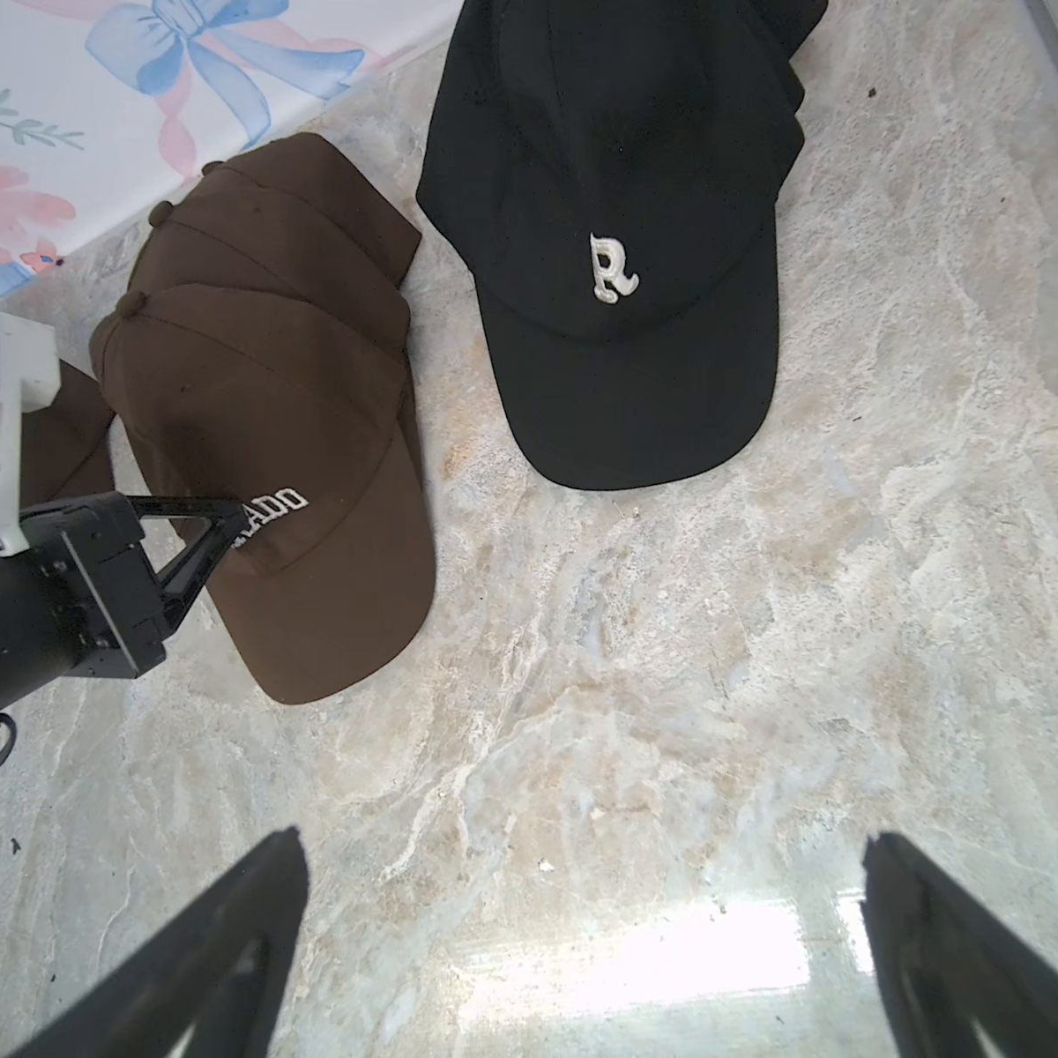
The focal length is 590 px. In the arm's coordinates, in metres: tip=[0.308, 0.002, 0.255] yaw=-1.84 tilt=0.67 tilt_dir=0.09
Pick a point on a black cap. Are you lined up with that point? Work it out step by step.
Black cap: at (616, 134)
Where the gripper would land if lowered straight down: (715, 701)
Offset right in the picture ≈ -0.028 m
Offset up in the picture ≈ 0.238 m
Picture right, in the arm's axes = (cos(yaw), sin(yaw)) = (cos(-1.84), sin(-1.84)) = (-0.266, -0.964)
Picture up, in the arm's axes = (-sin(yaw), cos(yaw)) = (0.964, -0.266)
Move = offset right * picture right + offset up * picture up = -0.028 * (-0.266, -0.964) + 0.238 * (0.964, -0.266) = (0.237, -0.036) m
Goal = tip + move = (0.308, 0.002) + (0.237, -0.036) = (0.545, -0.034) m
Distance to move = sqrt(0.237^2 + (-0.036)^2) = 0.240 m
Lined up (within 0.02 m)? 0.240 >= 0.02, so no
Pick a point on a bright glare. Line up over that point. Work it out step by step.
Bright glare: at (704, 953)
Where the gripper would land if lowered straight down: (715, 701)
Offset right in the picture ≈ -0.008 m
Offset up in the picture ≈ -0.122 m
Picture right, in the arm's axes = (cos(yaw), sin(yaw)) = (cos(-1.84), sin(-1.84)) = (-0.266, -0.964)
Picture up, in the arm's axes = (-sin(yaw), cos(yaw)) = (0.964, -0.266)
Move = offset right * picture right + offset up * picture up = -0.008 * (-0.266, -0.964) + (-0.122) * (0.964, -0.266) = (-0.115, 0.040) m
Goal = tip + move = (0.308, 0.002) + (-0.115, 0.040) = (0.193, 0.042) m
Distance to move = sqrt((-0.115)^2 + 0.040^2) = 0.122 m
Lined up to begin with (within 0.02 m)? 0.122 >= 0.02, so no
